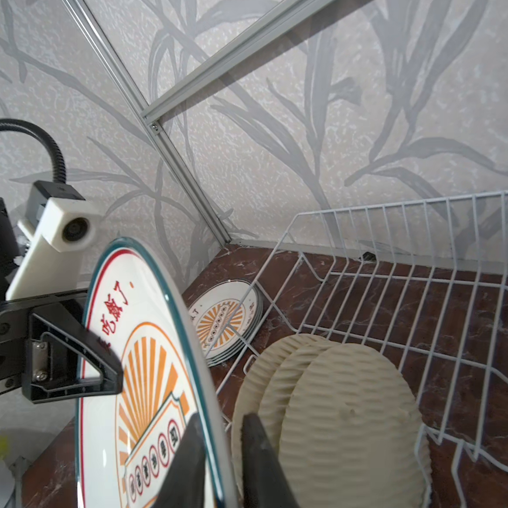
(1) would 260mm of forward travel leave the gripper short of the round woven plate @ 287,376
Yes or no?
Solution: no
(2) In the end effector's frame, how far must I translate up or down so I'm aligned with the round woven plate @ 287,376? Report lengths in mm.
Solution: down by 116mm
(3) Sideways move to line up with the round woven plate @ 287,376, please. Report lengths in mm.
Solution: right by 57mm
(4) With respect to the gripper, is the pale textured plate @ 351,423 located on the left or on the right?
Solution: right
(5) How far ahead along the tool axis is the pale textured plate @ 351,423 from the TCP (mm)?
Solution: 98mm
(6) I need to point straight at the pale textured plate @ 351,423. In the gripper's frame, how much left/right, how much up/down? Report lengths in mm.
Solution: right by 106mm and down by 134mm
